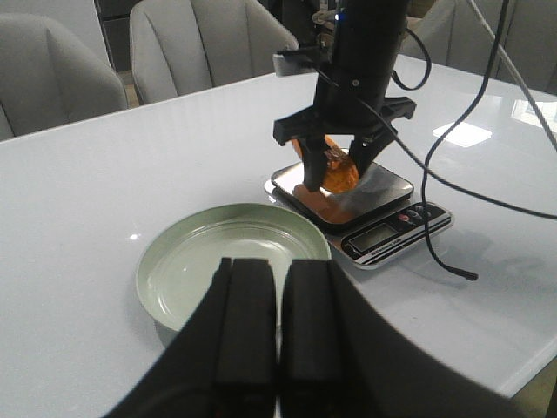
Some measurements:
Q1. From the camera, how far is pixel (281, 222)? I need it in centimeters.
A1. 50.2

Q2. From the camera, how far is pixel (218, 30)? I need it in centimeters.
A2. 122.6

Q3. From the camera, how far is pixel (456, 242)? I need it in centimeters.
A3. 48.7

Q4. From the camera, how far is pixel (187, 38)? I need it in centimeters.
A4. 119.7

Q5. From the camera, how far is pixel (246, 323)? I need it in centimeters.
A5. 8.5

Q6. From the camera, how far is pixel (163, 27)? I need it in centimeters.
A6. 114.9

